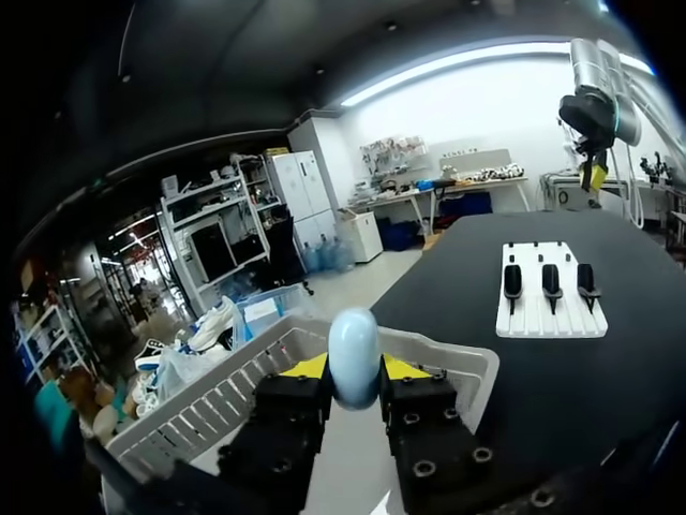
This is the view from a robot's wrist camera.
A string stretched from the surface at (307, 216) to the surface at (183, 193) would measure 1.9m.
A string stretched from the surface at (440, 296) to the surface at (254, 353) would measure 0.3m.
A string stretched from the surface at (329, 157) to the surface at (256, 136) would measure 1.4m.
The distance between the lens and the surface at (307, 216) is 3.3m.
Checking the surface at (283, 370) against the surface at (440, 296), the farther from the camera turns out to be the surface at (440, 296).
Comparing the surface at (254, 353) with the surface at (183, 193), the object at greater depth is the surface at (183, 193).
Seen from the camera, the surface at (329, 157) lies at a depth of 3.5m.
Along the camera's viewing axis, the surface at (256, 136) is 3.2m out.
